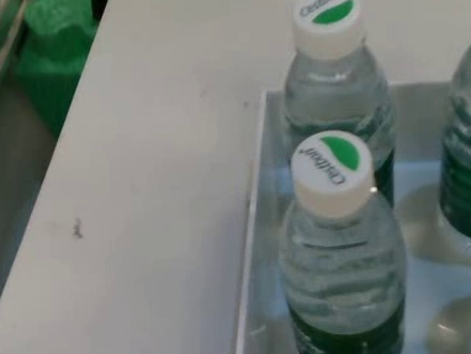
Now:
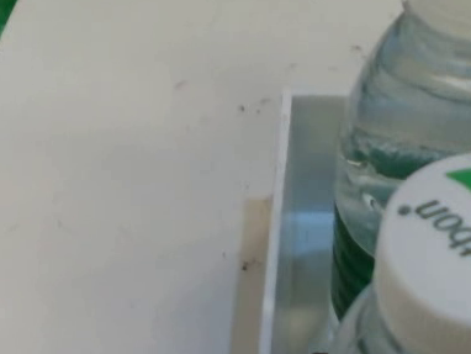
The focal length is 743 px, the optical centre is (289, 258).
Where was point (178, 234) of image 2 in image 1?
[207, 188]
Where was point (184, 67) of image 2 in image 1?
[207, 80]
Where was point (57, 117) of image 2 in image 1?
[126, 119]
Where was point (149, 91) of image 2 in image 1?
[185, 98]
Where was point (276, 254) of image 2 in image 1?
[259, 183]
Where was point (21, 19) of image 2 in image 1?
[97, 55]
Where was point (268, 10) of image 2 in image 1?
[262, 38]
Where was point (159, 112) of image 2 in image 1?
[192, 112]
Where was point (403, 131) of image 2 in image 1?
[308, 106]
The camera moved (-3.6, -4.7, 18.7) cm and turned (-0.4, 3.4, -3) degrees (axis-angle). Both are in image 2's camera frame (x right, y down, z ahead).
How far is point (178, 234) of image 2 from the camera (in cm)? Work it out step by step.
Match in image 1: (207, 188)
Lens distortion: small
Without the rotation = (207, 188) rotated by (0.4, -3.4, 3) degrees = (166, 177)
Shift in y = 177 − 234 = -57 px
Pixels from centre = 177 − 258 = -81 px
Depth = (focal length × move down − pixels from centre × move ahead) / shift = (743 × (-4.7) − (-81) × 18.7) / (-57) = (-3492.1 − (-1514.7)) / (-57) = -1977.4 / (-57) = 34.7 cm
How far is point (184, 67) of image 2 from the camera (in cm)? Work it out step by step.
Match in image 1: (207, 80)
Lens distortion: small
Without the rotation = (207, 80) rotated by (0.4, -3.4, 3) degrees = (172, 68)
Shift in x = 172 − 184 = -12 px
Pixels from centre = 172 − 289 = -117 px
Depth = (focal length × move right − pixels from centre × move ahead) / shift = (743 × (-3.6) − (-117) × 18.7) / (-12) = (-2674.8 − (-2187.9)) / (-12) = -486.9 / (-12) = 40.6 cm
